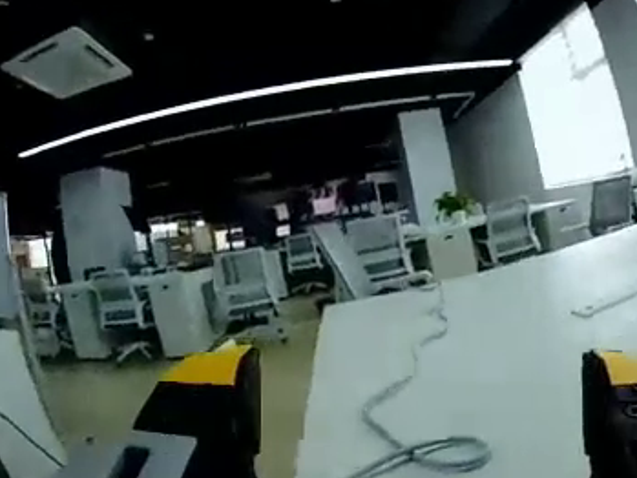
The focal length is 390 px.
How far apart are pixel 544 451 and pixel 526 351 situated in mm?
244

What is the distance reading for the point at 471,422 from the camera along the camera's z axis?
349 mm

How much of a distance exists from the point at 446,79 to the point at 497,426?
5.31m

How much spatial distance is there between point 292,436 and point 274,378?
33.85 inches

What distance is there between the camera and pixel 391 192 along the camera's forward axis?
5.58 m

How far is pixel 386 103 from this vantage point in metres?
5.08

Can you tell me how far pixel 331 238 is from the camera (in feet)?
5.09

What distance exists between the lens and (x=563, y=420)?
11.23 inches

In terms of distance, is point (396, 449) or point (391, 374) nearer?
point (396, 449)

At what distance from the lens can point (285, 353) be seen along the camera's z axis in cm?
312.6

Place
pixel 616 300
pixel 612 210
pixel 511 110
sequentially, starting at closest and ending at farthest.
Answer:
1. pixel 616 300
2. pixel 612 210
3. pixel 511 110

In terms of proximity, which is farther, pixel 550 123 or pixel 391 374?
pixel 550 123

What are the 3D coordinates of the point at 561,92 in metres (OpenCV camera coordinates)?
(2.642, -1.592, 3.383)

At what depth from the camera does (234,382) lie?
99 millimetres

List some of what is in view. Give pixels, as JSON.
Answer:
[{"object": "looped cord", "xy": [426, 449]}]

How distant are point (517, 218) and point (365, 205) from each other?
2.72 m

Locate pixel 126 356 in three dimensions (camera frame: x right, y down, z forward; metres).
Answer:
(-2.029, 1.251, 3.488)

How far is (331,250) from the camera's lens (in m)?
1.43
